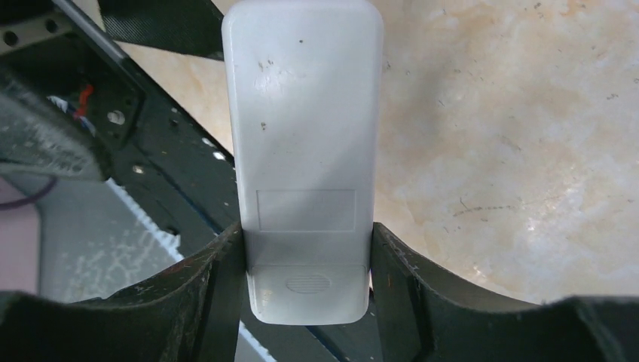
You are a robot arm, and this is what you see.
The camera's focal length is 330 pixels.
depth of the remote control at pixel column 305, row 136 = 11.6 cm
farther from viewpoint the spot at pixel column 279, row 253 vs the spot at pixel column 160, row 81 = the spot at pixel column 160, row 81
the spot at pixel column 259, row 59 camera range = 10.7 cm
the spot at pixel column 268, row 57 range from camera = 10.7 cm
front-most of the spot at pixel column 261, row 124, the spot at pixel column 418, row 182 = the spot at pixel column 261, row 124
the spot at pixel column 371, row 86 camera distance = 11.0 cm
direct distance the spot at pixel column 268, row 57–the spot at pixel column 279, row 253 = 7.4 cm
